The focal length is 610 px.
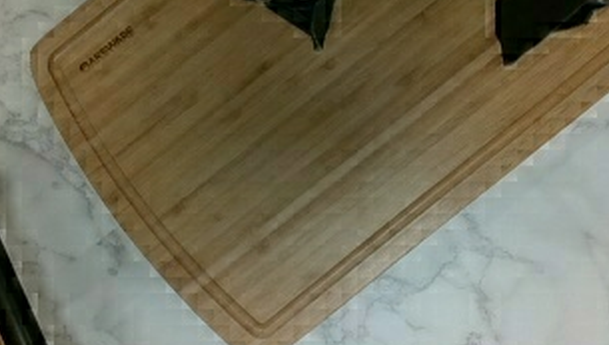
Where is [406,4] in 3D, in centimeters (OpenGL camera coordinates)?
(7.5, 12.3, -45.2)

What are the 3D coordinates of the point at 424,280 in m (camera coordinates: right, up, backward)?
(0.085, -0.076, -0.439)

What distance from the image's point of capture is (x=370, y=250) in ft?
1.421

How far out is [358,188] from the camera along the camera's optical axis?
437 mm

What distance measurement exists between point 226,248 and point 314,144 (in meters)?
0.097

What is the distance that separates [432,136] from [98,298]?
270 millimetres

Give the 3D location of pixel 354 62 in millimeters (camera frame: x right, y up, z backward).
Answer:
(37, 81, -450)

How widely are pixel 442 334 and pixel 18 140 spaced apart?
13.66 inches

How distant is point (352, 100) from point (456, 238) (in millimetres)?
123

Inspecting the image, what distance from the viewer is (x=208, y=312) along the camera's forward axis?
0.431m

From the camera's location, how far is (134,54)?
0.467m

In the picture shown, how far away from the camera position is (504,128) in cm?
43.7

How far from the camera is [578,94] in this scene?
1.439ft

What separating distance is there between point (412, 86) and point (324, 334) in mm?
188

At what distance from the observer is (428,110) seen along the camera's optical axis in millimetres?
442

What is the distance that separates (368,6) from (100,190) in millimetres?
240

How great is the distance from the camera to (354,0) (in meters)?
0.456

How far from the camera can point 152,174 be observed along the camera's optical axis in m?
0.449
